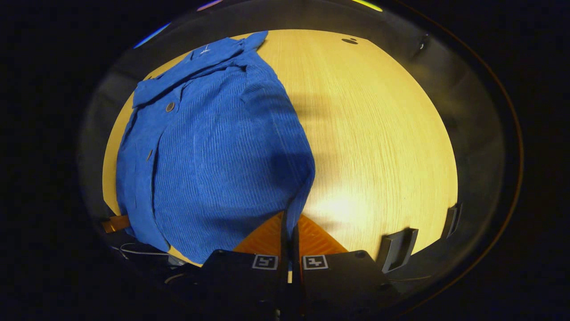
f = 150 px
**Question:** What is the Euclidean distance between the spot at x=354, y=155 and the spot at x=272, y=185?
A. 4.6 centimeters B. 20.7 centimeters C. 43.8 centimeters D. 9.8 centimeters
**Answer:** D. 9.8 centimeters

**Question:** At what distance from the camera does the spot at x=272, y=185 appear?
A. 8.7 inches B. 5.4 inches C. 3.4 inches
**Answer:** B. 5.4 inches

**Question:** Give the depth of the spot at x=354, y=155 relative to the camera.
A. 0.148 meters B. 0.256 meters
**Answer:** A. 0.148 meters

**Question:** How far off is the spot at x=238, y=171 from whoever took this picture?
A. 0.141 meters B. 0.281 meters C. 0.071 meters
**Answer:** A. 0.141 meters

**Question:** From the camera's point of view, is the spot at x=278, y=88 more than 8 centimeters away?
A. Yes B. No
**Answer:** A. Yes

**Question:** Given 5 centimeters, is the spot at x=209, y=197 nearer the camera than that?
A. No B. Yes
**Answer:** A. No

